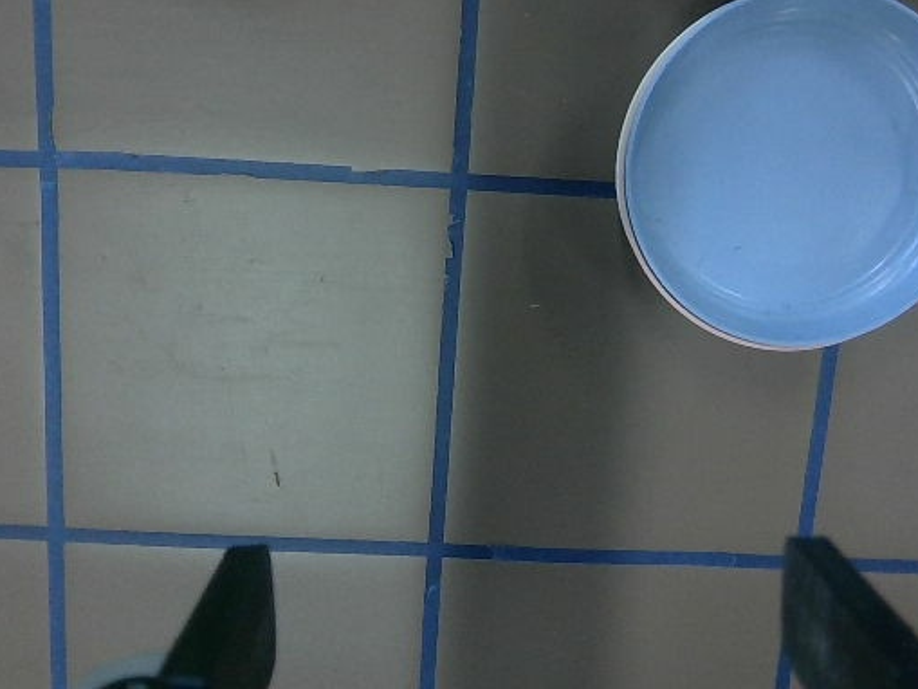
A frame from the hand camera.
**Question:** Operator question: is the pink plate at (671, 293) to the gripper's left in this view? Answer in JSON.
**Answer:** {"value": false}

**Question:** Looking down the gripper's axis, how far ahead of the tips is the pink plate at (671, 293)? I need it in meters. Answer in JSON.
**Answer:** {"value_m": 0.325}

